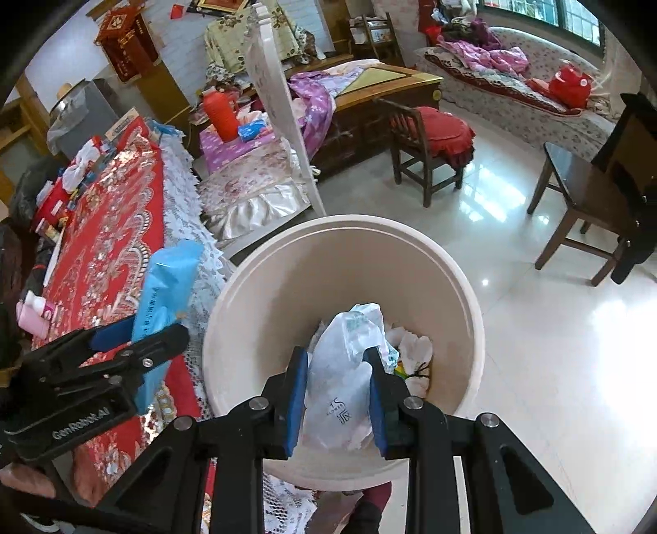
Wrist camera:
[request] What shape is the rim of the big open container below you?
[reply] Round, like a circle
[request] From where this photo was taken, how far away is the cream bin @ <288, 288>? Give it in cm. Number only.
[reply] 33.5
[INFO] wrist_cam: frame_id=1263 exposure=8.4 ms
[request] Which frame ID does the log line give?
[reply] 1263
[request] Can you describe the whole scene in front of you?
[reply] I'm looking down into a large cream bin with a white plastic bag and some other bits inside, and black gripper parts are in view. To the left is a table with a red patterned cloth and white lace, crowded with various items. Behind it are wooden chairs, a desk with a purple cloth and a patterned sofa, all on a shiny pale floor.
